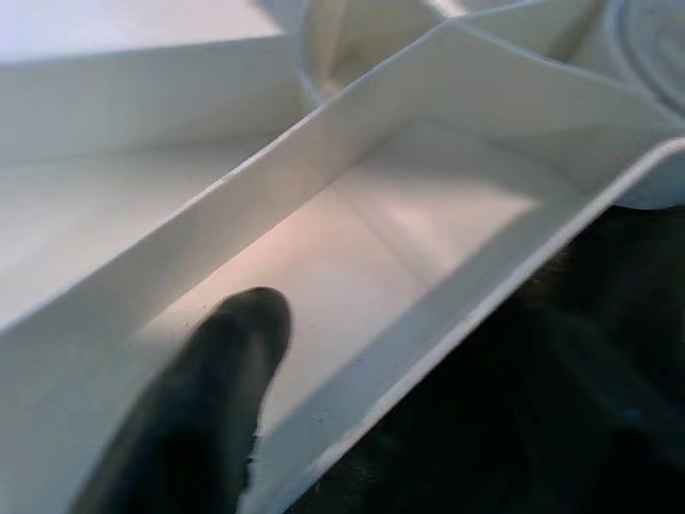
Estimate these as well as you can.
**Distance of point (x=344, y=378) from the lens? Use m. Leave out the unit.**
0.108

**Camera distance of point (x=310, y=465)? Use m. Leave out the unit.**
0.087

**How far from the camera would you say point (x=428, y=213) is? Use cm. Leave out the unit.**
13.8

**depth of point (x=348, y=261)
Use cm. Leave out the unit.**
11.7

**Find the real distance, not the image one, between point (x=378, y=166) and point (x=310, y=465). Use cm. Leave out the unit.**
9.4

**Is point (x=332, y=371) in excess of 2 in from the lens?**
yes

